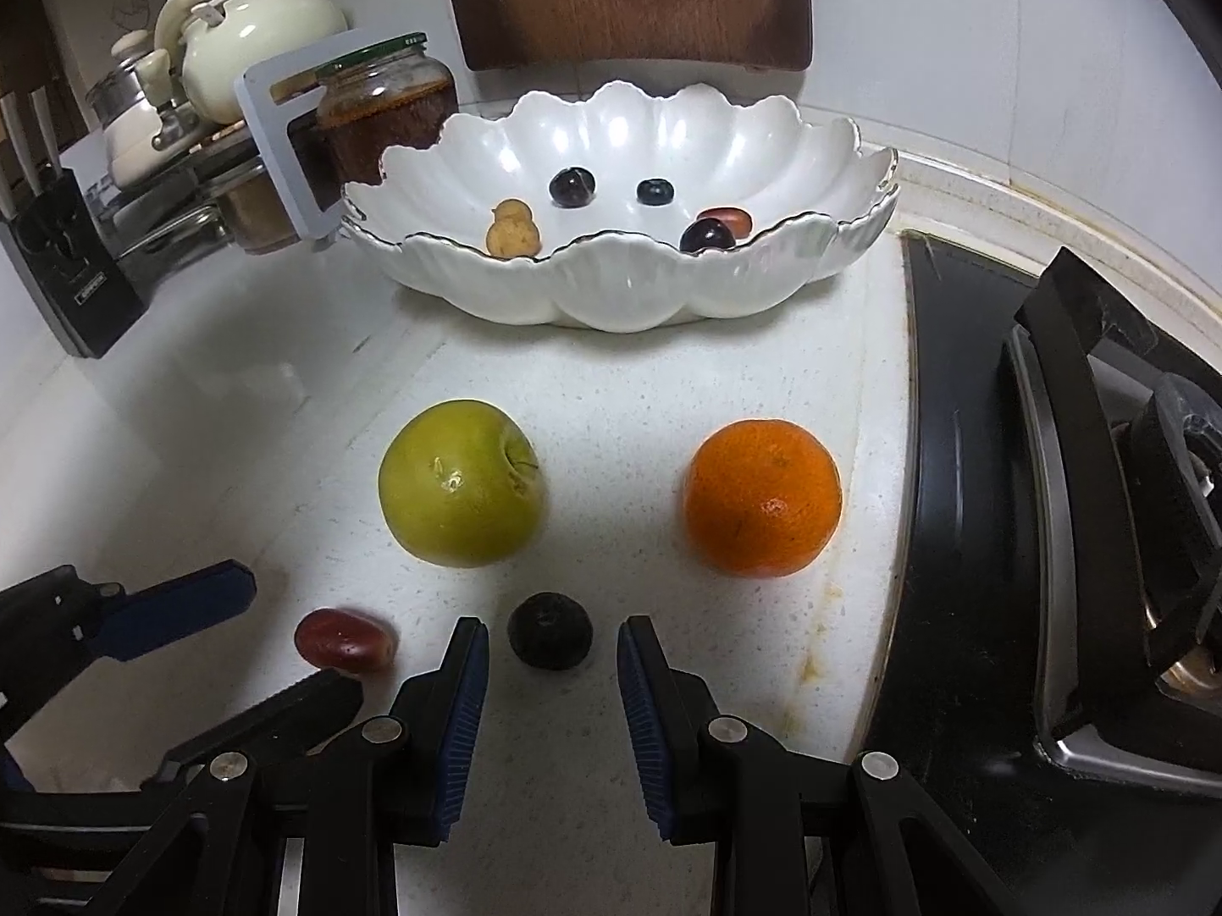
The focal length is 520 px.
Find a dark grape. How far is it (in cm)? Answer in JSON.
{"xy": [549, 631], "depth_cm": 13.2}
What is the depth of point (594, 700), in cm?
13.0
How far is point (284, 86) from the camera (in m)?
0.258
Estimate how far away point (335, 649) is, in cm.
13.8
